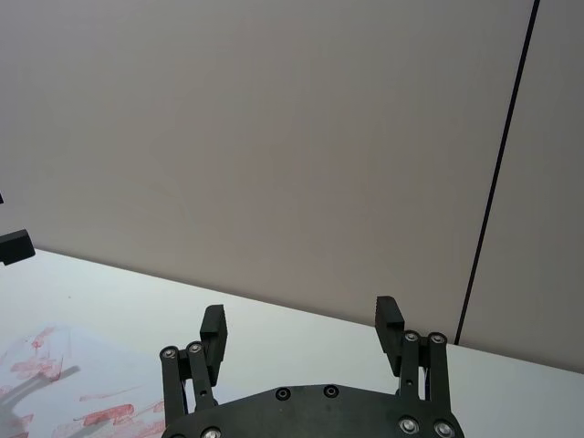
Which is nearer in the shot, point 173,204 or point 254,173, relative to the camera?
point 254,173

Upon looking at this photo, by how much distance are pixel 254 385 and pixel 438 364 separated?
28.8 cm

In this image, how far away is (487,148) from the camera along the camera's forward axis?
38.7 cm

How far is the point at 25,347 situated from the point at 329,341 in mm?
353

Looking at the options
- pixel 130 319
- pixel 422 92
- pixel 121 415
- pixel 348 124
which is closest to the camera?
pixel 121 415

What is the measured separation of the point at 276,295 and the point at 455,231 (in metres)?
0.255

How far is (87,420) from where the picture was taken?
32.6 centimetres

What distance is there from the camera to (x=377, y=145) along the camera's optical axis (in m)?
0.419

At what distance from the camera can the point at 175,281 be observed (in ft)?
1.828

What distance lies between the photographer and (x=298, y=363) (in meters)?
0.405

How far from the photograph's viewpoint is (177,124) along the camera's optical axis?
1.598ft

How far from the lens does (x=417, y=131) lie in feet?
1.322

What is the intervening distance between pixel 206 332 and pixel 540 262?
0.407 metres

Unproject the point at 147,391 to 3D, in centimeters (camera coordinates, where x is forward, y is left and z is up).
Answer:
(35.9, 14.8, -17.5)

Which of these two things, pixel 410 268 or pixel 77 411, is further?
pixel 410 268

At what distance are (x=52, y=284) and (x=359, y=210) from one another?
0.457 m

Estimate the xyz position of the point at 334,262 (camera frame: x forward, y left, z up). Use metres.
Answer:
(0.477, -0.054, -0.057)

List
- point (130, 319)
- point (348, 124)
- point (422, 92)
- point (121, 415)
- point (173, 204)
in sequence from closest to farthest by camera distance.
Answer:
point (121, 415)
point (422, 92)
point (348, 124)
point (130, 319)
point (173, 204)

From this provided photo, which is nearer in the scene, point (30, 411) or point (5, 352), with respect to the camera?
point (30, 411)

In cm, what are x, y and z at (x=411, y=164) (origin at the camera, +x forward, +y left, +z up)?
(41.4, -13.6, 6.3)

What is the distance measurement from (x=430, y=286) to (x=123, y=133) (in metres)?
0.471

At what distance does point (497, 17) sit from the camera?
1.142ft

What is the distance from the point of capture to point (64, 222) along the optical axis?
59.9cm
